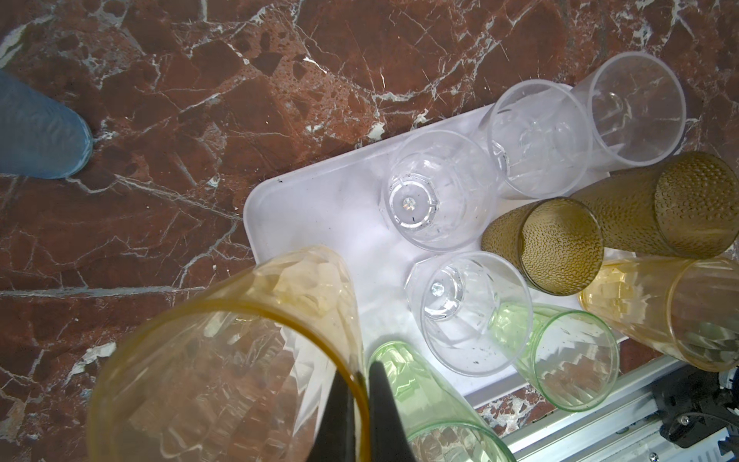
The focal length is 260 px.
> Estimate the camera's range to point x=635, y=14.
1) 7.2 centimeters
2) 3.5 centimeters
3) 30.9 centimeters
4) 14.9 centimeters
3
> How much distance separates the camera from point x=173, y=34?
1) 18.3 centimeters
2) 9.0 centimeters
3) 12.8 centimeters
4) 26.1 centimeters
4
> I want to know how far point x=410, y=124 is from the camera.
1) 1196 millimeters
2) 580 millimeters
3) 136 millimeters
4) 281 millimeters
4
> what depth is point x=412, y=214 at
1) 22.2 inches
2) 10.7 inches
2
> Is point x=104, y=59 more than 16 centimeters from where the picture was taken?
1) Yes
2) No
1
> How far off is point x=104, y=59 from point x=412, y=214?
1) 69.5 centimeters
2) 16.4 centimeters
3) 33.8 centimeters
3
